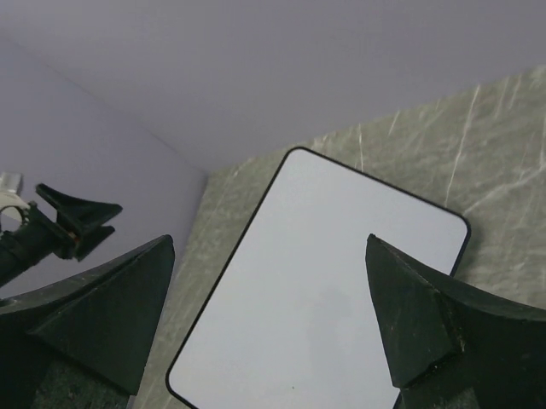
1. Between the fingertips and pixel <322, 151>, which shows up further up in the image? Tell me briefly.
Pixel <322, 151> is further up in the image.
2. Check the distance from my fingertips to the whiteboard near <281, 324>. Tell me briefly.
0.381 m, roughly.
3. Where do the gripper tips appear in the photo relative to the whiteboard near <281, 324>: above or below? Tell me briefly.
The gripper tips appear above the whiteboard near <281, 324> in the photo.
